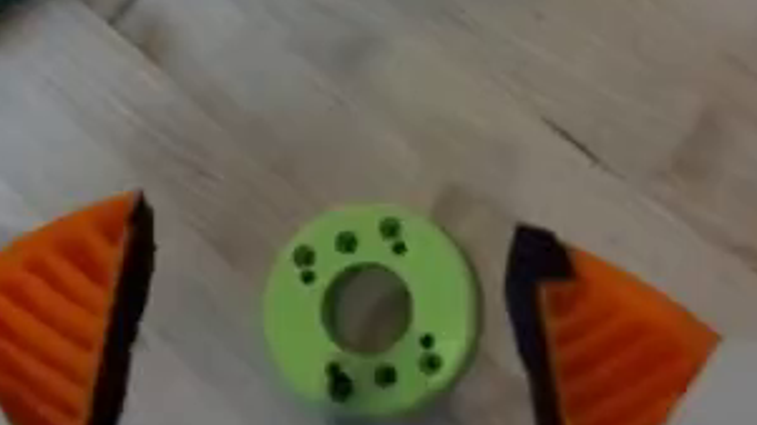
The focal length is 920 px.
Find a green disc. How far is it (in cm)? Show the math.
Pixel: (381, 386)
Opposite edges: (265, 311), (476, 311)
Apparent span = 476 − 265 = 211 px
Physical span ≈ 8.7 cm
Distance from the camera = focal length × physical span / apparent span = 920 × 8.7 / 211 = 37.9 cm
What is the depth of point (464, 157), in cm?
39.7
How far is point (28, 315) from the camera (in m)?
0.17
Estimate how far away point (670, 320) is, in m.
0.17
